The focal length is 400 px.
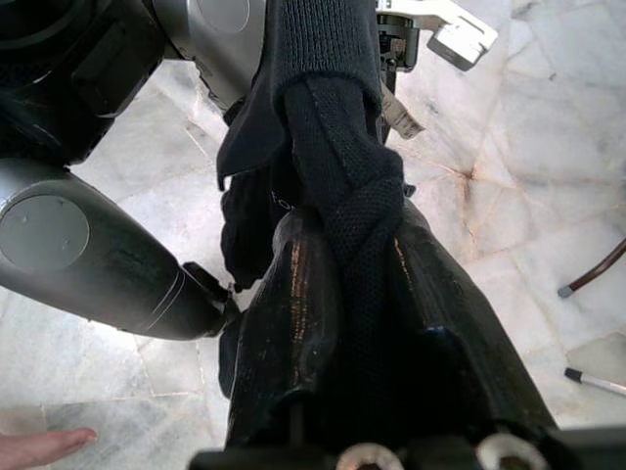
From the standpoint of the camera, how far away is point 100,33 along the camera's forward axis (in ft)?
0.756

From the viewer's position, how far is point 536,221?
1.031 m

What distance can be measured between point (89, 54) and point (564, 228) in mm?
1137

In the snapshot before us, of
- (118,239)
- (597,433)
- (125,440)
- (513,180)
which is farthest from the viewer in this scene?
(513,180)

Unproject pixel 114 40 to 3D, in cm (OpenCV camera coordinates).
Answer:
(-11.8, -11.3, 23.7)

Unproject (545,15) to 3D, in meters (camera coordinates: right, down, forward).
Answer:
(0.722, -0.660, 1.217)

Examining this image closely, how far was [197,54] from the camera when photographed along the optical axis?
0.887 ft

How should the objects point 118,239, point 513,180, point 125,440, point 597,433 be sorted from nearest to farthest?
point 597,433 → point 118,239 → point 125,440 → point 513,180

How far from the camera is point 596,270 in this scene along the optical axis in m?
0.928

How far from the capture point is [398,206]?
0.073 metres

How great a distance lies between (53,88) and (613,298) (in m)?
1.227

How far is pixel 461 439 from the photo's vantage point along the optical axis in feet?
0.203

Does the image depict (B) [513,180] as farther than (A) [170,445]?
Yes

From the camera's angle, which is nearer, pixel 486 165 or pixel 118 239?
pixel 118 239

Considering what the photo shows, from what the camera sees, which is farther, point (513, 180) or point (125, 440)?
point (513, 180)

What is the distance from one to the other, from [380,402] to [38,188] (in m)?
0.249

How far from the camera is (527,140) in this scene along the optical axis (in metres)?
1.093

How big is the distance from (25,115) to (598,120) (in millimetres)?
1369

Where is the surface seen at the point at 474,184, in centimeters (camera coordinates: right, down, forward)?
(43.0, -11.8, 104.1)

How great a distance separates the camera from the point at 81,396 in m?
0.812

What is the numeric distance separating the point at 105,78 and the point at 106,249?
0.109 metres

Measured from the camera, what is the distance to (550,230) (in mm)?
1029

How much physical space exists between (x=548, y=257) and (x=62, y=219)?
108.3cm
